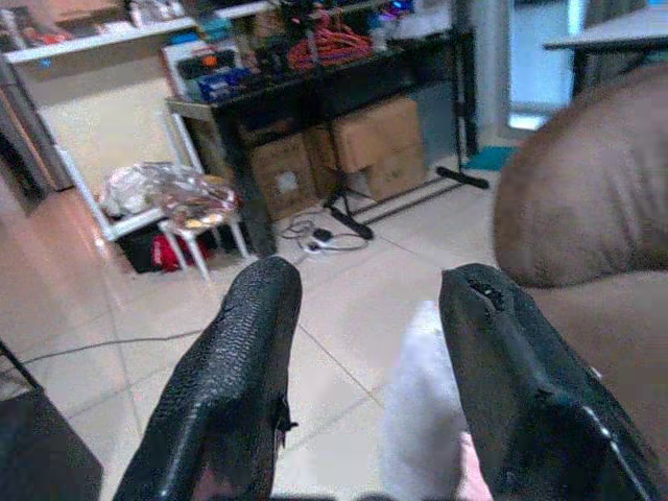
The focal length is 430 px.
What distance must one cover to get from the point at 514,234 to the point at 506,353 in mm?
772

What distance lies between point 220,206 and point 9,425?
104.7 cm

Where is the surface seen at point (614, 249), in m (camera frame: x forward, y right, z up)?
(0.789, 0.515, 0.000)

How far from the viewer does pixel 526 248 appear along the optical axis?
0.778 metres

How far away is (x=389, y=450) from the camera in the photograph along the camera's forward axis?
809 mm

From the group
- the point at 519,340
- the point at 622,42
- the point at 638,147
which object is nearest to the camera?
the point at 519,340

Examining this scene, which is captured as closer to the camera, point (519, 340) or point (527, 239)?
point (519, 340)

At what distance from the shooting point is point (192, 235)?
178.6 cm

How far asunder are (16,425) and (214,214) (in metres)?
1.011

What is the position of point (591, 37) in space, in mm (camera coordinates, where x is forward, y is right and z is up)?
(1056, 631, 534)

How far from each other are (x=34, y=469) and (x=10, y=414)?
0.141m

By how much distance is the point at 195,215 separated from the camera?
176.2 cm

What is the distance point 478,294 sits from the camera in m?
0.081

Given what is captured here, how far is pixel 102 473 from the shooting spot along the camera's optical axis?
3.707 ft

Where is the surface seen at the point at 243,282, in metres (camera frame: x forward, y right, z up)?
(0.085, -0.019, -0.006)

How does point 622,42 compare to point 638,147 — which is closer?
point 638,147

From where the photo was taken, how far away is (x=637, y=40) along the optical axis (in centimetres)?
94.2

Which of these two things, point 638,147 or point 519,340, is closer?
point 519,340

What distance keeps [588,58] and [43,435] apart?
160.6 centimetres

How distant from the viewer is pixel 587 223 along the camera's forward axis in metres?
0.763

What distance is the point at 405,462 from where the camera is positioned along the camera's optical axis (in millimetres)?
769

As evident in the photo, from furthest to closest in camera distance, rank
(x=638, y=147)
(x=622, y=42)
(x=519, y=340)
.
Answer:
(x=622, y=42) > (x=638, y=147) > (x=519, y=340)

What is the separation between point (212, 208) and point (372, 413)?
1.091m
